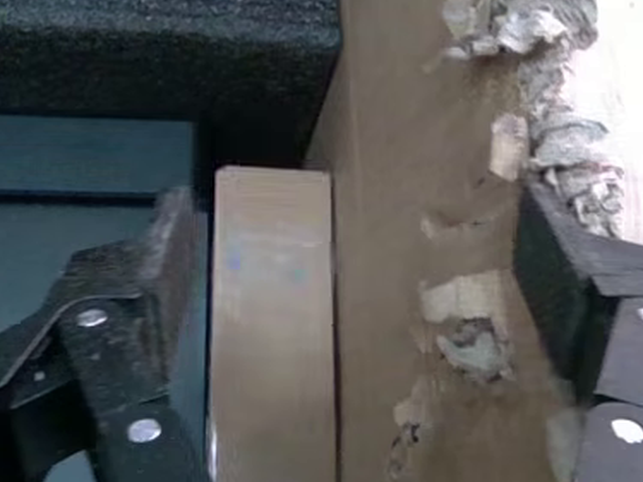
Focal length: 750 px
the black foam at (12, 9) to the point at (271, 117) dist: 129 mm
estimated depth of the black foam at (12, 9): 306 mm
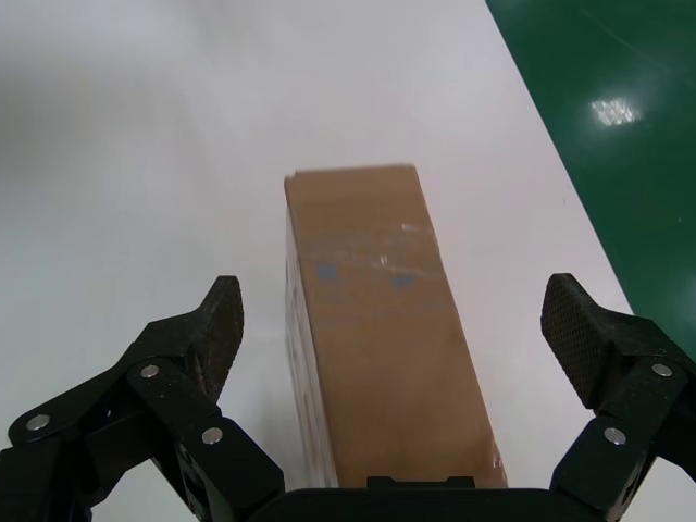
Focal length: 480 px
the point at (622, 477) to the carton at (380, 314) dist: 90 mm
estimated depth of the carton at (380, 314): 154 mm
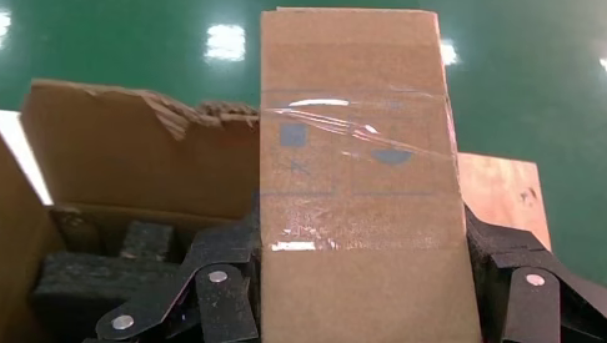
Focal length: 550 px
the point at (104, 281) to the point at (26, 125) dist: 144 mm
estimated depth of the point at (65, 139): 443 mm
